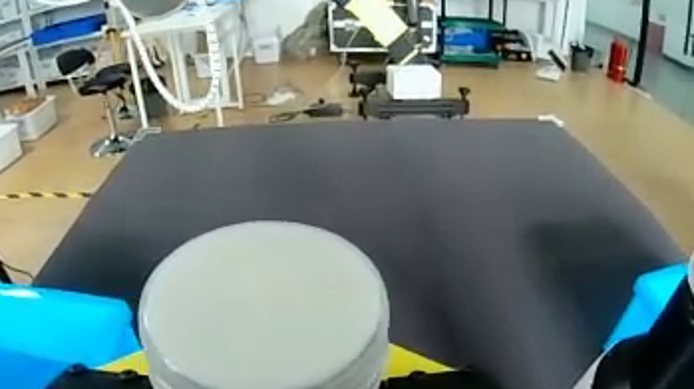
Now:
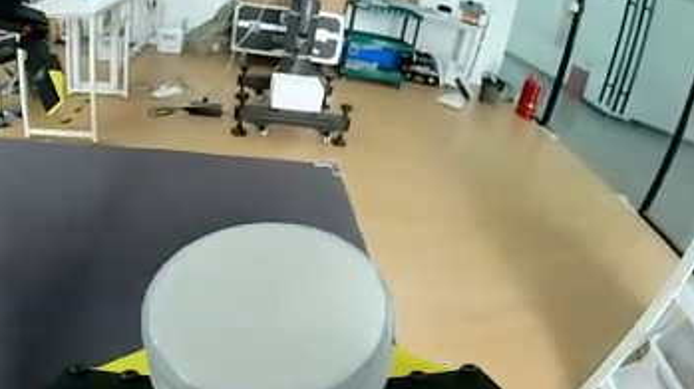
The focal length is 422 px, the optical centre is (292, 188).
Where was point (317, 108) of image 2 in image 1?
[436, 94]
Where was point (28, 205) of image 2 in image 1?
[320, 179]
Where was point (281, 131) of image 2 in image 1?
[406, 121]
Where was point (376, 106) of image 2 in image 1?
[481, 87]
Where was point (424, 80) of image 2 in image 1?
[517, 56]
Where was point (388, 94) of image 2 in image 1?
[488, 74]
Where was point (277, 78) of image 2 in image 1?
[392, 70]
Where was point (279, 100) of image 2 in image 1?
[399, 91]
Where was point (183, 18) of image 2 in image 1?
[276, 27]
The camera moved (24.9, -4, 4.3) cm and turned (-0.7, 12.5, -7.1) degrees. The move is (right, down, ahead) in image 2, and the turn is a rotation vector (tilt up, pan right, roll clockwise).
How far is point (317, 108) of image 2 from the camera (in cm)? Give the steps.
Same point in image 1: (436, 94)
Lens distortion: too large to triangulate
Depth ≈ 241.6 cm
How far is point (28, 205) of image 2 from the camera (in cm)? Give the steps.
Same point in image 1: (320, 179)
Lens distortion: too large to triangulate
Depth ≈ 44.1 cm
